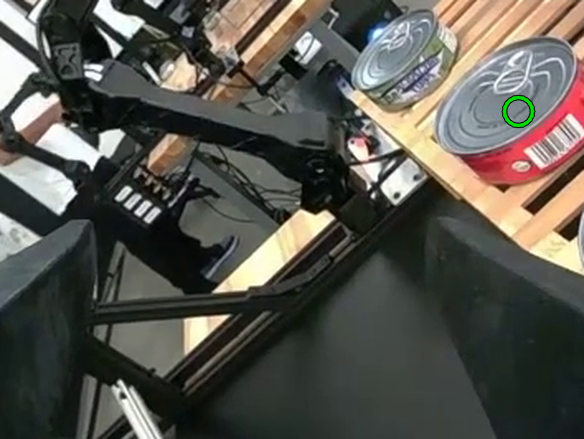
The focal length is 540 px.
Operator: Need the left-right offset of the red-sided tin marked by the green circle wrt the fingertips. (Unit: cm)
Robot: That's 15.0 centimetres to the right.
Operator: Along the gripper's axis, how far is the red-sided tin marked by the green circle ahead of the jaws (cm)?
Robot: Approximately 18.5 centimetres.
